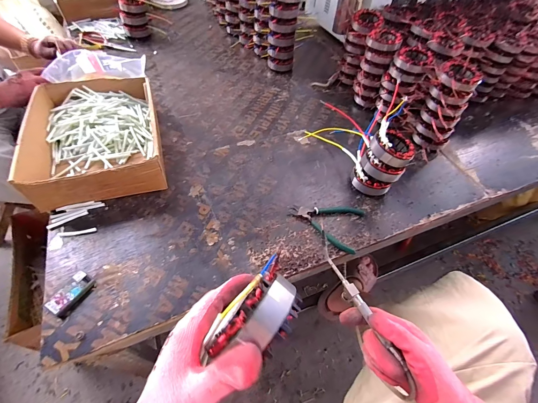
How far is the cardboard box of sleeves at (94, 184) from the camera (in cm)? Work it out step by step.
Edges: (8, 179), (166, 179)
Physical size across the line of sight ≈ 35.5 cm
Apparent size = 166 - 8 = 158 px
Focal length ≈ 270 px
Depth = focal length * physical size / apparent size = 270 * 35.5 / 158 = 60.7 cm
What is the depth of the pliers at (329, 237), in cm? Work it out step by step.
Edges: (290, 208), (355, 253)
Physical size across the line of sight ≈ 16.2 cm
Apparent size = sqrt((355 - 290)^2 + (253 - 208)^2) = 79 px
Depth = focal length * physical size / apparent size = 270 * 16.2 / 79 = 55.4 cm
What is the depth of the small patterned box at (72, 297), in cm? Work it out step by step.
Edges: (51, 313), (90, 275)
Physical size across the line of sight ≈ 8.6 cm
Apparent size = sqrt((90 - 51)^2 + (313 - 275)^2) = 54 px
Depth = focal length * physical size / apparent size = 270 * 8.6 / 54 = 43.0 cm
